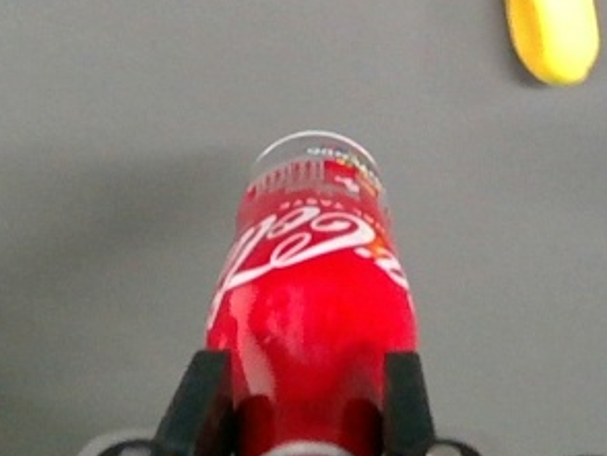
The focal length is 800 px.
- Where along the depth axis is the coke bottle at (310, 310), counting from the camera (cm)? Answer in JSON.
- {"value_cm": 15.8}
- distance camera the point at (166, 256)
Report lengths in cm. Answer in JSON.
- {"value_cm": 53.9}
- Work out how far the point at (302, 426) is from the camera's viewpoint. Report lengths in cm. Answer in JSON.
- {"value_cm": 13.8}
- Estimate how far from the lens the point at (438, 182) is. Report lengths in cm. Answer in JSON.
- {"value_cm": 53.6}
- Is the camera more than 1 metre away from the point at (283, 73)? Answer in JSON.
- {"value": false}
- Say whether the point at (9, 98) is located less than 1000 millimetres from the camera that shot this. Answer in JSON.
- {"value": true}
